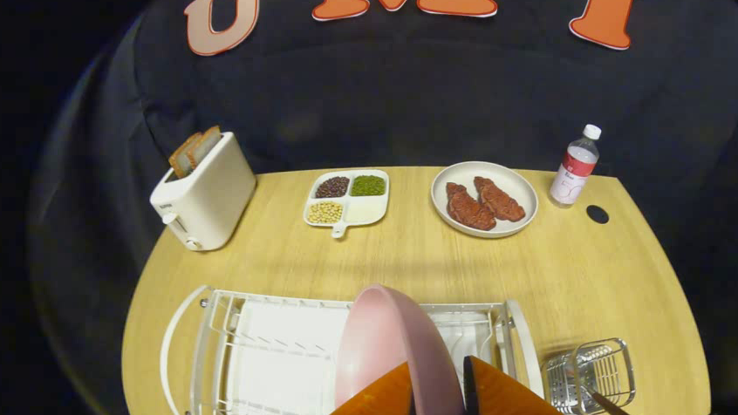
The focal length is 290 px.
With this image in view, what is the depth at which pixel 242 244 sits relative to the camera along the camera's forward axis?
48.2cm

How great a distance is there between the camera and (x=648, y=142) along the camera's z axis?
42.4cm

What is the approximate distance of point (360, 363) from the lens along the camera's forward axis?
200mm

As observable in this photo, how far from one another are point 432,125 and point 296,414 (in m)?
0.617

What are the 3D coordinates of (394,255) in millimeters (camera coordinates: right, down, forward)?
(38, 81, 422)

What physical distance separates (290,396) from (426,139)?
584mm

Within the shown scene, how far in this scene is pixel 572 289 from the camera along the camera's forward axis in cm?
32.4

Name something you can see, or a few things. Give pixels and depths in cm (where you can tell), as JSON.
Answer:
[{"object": "bottle", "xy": [575, 167], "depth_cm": 38.1}, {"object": "tray", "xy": [347, 198], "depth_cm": 50.4}, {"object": "spoon", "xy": [616, 411]}, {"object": "table", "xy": [399, 253], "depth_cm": 42.4}, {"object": "rack", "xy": [260, 353], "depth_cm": 31.6}, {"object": "plate", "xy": [390, 346]}]

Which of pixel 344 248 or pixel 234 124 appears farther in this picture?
pixel 234 124

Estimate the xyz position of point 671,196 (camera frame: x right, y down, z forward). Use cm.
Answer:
(86.2, -8.4, 48.5)

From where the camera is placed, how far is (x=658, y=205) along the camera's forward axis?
0.525 meters

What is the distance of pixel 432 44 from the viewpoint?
437 mm

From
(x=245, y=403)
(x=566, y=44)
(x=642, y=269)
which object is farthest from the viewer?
(x=566, y=44)

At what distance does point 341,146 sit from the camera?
65.5 centimetres

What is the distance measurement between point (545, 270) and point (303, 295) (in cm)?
36.2

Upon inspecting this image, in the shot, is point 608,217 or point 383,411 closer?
point 383,411

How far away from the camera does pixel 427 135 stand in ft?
1.935

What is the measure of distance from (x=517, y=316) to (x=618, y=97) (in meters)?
0.570
